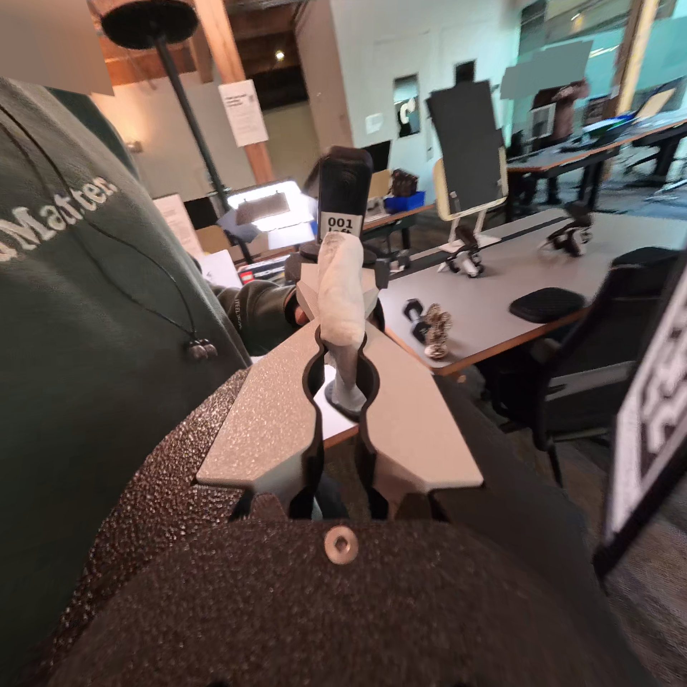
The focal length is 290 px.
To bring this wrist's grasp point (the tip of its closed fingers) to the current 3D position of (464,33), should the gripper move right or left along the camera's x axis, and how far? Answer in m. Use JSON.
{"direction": "right", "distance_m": 1.884}

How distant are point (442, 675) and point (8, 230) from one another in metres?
0.230

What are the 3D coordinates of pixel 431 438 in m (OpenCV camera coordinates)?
(0.022, 0.024, 0.073)

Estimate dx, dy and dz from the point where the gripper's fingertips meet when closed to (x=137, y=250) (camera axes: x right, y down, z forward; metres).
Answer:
(-0.148, -0.052, 0.054)

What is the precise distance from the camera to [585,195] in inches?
132.93

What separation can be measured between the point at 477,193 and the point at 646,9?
192.50 inches

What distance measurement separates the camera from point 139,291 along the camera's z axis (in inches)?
7.87

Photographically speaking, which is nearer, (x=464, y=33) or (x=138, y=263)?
(x=138, y=263)

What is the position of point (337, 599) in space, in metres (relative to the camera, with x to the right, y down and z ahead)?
(-0.001, 0.039, 0.043)

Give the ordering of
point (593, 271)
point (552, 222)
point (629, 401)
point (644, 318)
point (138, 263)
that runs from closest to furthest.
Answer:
1. point (138, 263)
2. point (629, 401)
3. point (644, 318)
4. point (593, 271)
5. point (552, 222)

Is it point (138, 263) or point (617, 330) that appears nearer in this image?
point (138, 263)

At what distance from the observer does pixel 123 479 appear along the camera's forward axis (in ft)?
0.523

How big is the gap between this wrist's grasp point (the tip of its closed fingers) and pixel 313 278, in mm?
75

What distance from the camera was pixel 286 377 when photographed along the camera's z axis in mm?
93

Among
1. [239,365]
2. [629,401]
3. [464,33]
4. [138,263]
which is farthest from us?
[464,33]

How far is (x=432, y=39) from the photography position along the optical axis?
439.2 centimetres

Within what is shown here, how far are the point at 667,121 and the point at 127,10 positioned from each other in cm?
463.2

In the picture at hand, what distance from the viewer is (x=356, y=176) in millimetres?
245

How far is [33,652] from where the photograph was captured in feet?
0.401

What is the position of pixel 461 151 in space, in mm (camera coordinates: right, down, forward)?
(471, -765, 1151)

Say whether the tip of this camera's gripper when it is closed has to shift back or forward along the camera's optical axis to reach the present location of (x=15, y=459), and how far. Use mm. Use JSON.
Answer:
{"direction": "back", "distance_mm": 28}

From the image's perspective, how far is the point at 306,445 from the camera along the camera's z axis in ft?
0.233

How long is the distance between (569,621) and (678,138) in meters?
5.614

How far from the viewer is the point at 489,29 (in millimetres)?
4587

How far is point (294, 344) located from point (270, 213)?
0.852 metres

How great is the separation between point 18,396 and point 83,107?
22.7 cm

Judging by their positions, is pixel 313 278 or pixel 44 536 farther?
pixel 313 278
